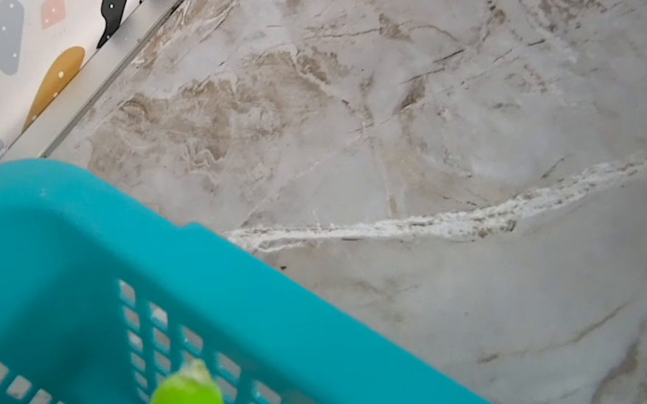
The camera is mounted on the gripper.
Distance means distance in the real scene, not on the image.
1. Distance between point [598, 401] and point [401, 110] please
13.0cm.
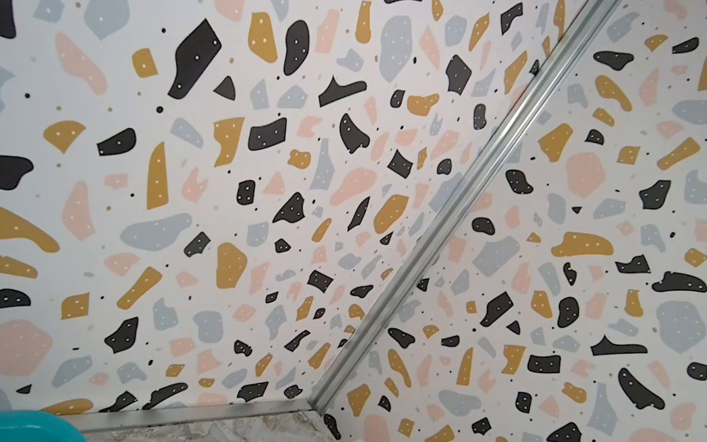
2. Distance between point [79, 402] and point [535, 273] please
61.6cm.
